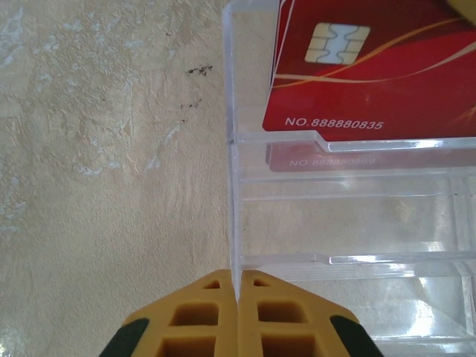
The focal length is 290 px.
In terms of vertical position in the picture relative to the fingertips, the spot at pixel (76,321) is further down.
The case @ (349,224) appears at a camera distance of 5.1 inches.
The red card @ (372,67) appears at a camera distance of 2.4 inches.
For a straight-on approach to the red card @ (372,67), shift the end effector 1.1 inches right and 2.6 inches up.
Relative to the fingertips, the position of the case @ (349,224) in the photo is higher.
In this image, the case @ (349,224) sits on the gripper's right.
